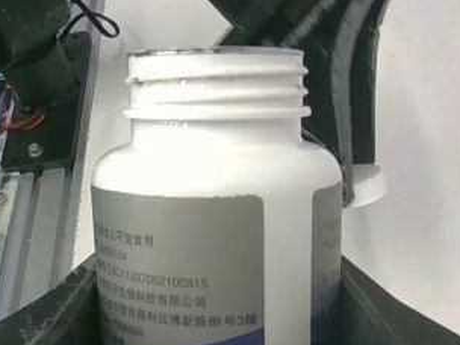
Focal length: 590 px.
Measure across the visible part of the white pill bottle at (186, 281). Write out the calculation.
Actual size ≈ 4.5 cm
Edges: (99, 281), (338, 281)
Size in pixels = 338 - 99 = 239 px
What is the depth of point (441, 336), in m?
0.092
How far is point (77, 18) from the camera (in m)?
0.648
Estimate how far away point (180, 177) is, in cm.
9.8
